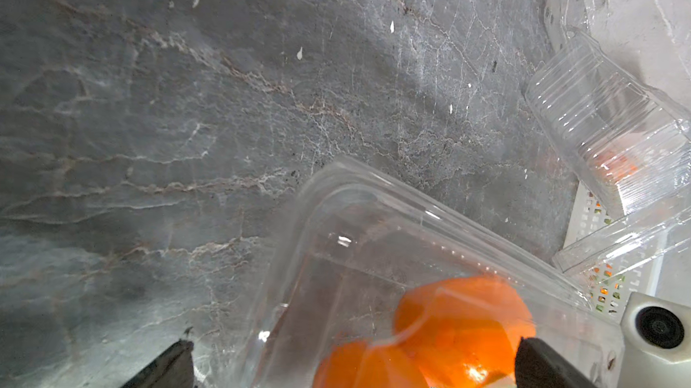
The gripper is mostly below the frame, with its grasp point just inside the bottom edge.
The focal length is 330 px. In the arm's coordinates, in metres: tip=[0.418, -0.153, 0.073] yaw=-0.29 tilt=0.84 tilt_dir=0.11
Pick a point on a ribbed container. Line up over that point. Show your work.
Ribbed container: at (629, 138)
Going straight down, the gripper lands at: (258, 293)
Offset right in the picture ≈ 0.230 m
Offset up in the picture ≈ 0.051 m
Picture right, in the arm's axes = (cos(yaw), sin(yaw)) = (cos(-0.29), sin(-0.29)) = (0.958, -0.286)
Picture up, in the arm's axes = (-sin(yaw), cos(yaw)) = (0.286, 0.958)
Move = offset right × picture right + offset up × picture up = 0.230 × (0.958, -0.286) + 0.051 × (0.286, 0.958) = (0.235, -0.017) m
Target = tip + move = (0.418, -0.153) + (0.235, -0.017) = (0.653, -0.170) m
Length of the move = √(0.235² + (-0.017)²) = 0.236 m
Lined up to begin with (within 0.02 m)? 0.236 ≥ 0.02, so no
